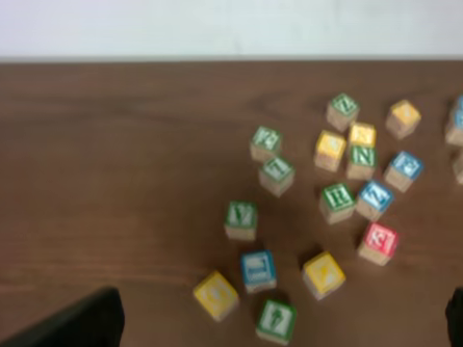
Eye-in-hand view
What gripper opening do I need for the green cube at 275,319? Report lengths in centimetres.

Around 3.1 cm, I'd say.

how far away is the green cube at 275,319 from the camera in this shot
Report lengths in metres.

Depth: 0.312 m.

